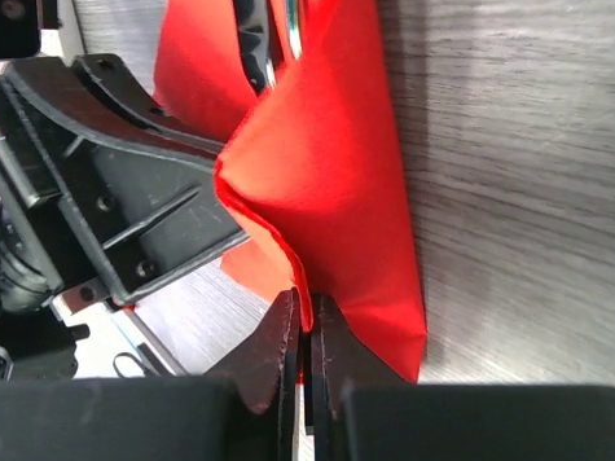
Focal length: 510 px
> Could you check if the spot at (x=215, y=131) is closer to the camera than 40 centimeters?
Yes
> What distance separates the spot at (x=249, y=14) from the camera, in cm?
The depth is 16.5 centimeters.
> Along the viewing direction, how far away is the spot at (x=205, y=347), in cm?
I'd estimate 39.6 centimeters.
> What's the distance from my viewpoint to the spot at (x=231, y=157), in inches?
5.1 inches from the camera.
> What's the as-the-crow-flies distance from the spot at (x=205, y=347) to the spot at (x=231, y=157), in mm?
Estimated: 294 millimeters.
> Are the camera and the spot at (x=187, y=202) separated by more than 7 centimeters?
Yes
